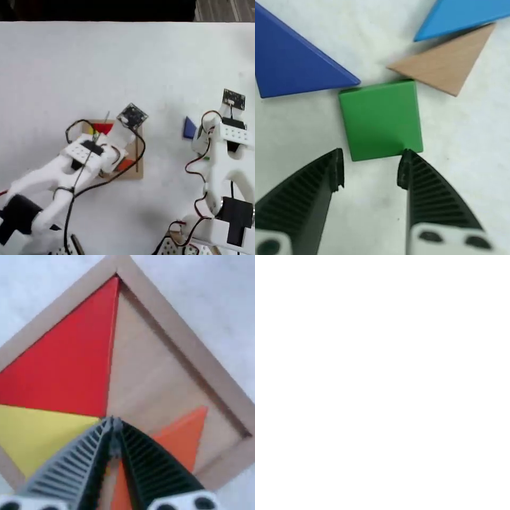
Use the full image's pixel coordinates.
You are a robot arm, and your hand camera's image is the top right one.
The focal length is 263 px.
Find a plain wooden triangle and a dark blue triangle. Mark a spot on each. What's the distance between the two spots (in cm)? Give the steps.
Plain wooden triangle: at (448, 62), depth ≈ 11.2 cm
Dark blue triangle: at (284, 59), depth ≈ 11.7 cm
Difference in the image plane ≈ 7.1 cm
Depth difference = 11.7 - 11.2 = 0.5 cm
Total distance = √(difference in the image plane² + depth difference²) = √(7.1² + 0.5²) = 7.1 cm
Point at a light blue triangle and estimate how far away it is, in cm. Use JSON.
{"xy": [468, 3], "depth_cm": 10.3}
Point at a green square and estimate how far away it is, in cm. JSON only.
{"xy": [380, 117], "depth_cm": 12.2}
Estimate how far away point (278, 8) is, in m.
0.118
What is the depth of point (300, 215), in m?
0.087
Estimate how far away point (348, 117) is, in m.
0.123
